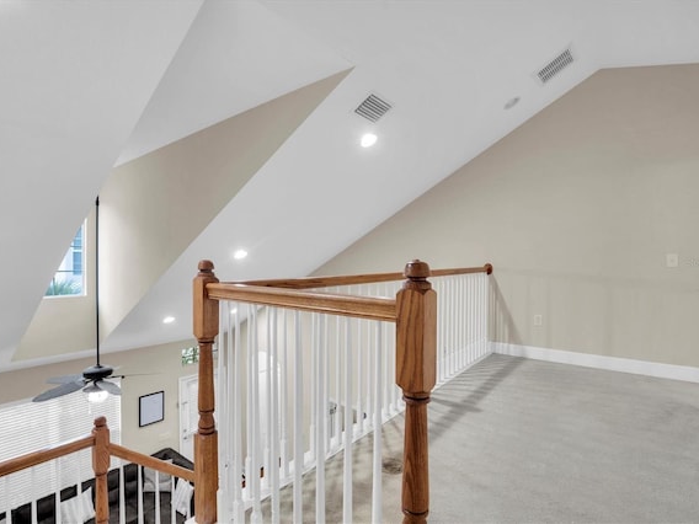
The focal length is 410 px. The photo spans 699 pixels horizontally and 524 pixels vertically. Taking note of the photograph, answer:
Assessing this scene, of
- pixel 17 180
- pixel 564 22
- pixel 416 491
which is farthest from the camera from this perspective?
pixel 564 22

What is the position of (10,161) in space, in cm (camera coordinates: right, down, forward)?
(-200, -59, 237)

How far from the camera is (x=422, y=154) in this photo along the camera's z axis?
412 cm

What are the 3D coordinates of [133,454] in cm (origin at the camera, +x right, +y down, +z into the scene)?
(-141, 125, 264)

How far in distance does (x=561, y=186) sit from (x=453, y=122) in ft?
4.32

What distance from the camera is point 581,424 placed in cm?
269

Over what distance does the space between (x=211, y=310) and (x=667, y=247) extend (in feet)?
12.7

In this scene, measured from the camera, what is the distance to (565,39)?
3.35 meters

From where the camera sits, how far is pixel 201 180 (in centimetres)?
366

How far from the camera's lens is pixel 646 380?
3.62 m

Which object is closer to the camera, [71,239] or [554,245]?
[71,239]

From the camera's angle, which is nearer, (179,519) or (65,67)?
(65,67)

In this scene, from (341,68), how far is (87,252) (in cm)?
465

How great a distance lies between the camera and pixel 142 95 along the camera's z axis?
2375 millimetres

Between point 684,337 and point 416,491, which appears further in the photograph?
point 684,337

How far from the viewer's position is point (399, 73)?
116 inches

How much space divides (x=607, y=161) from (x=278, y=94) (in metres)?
3.10

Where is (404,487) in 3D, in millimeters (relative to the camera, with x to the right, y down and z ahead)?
(147, 610, 1121)

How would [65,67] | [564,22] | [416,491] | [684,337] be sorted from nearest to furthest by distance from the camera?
[416,491]
[65,67]
[564,22]
[684,337]

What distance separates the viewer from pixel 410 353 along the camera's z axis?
109 cm

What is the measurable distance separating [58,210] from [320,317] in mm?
2497

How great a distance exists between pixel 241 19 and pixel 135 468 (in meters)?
6.28

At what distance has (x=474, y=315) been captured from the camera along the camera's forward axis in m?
4.19
